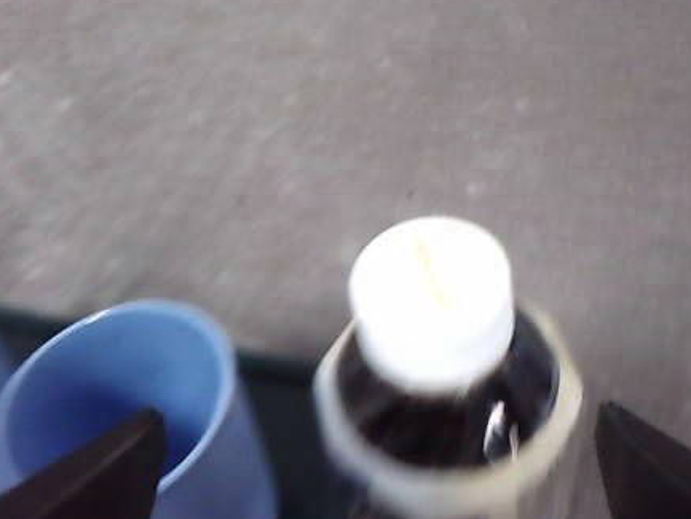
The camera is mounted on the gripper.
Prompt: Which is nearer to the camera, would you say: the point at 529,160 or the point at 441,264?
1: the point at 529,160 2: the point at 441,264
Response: 2

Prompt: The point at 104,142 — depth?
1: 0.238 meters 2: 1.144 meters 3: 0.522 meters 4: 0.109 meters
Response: 3

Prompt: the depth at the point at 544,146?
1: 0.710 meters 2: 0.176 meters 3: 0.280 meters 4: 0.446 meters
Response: 4

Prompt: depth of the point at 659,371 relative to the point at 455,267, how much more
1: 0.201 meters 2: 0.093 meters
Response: 1

